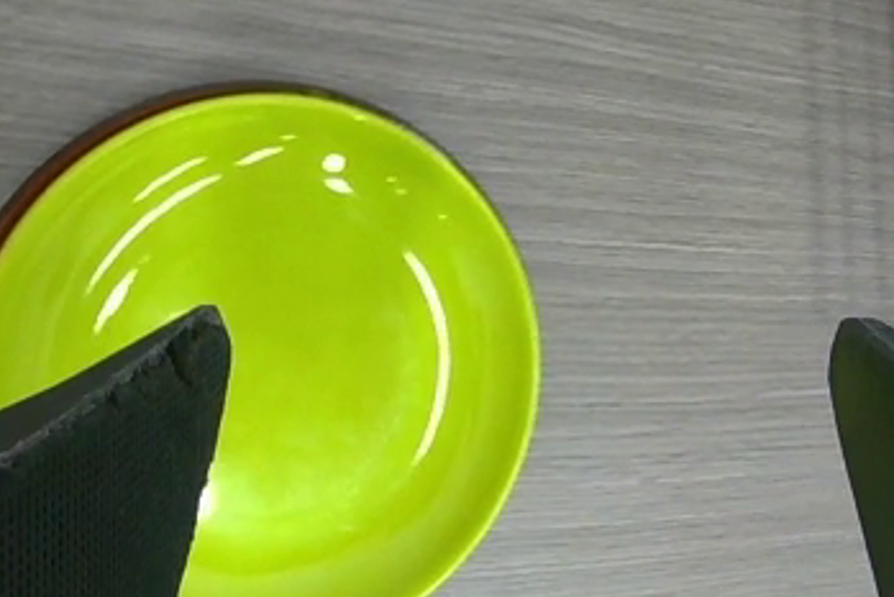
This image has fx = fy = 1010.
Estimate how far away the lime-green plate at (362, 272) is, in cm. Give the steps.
True size ≈ 15.2 cm
Edges: (66, 151), (456, 564)
Size in pixels = √((456 - 66)² + (564 - 151)²) = 568 px
Depth = focal length · true size / size in pixels = 1010 · 15.2 / 568 = 27.0 cm
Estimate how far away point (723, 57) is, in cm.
36.8
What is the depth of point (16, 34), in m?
0.266
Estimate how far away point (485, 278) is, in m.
0.299
